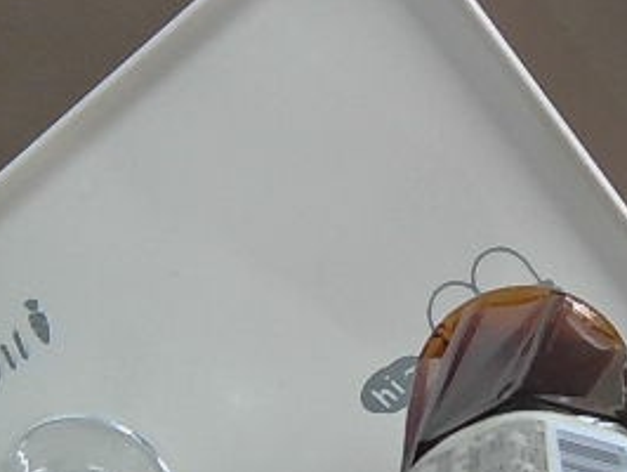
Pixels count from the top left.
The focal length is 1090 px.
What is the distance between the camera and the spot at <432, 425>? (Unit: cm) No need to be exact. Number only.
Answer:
24
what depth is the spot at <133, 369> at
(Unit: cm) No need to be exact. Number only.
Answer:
41
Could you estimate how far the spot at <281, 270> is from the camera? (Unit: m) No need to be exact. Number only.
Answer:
0.39
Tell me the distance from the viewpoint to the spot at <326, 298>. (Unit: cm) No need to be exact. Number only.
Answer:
39
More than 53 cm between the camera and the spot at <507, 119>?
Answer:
Nope.
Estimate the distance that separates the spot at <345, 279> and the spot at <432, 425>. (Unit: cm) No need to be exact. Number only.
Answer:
15
